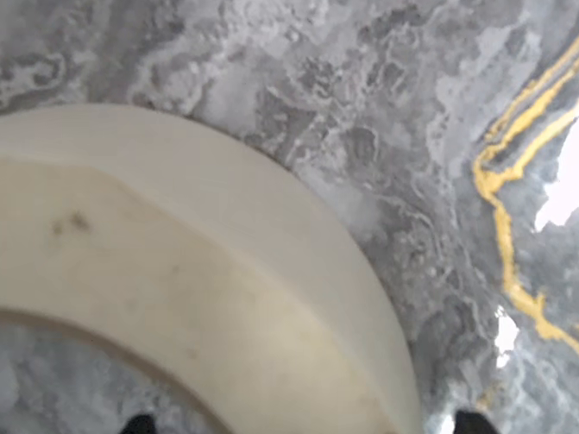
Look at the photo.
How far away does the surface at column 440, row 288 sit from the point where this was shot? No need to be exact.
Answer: 11 centimetres
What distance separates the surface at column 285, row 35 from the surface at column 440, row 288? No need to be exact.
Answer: 5 centimetres
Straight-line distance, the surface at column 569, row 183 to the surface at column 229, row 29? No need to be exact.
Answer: 6 centimetres
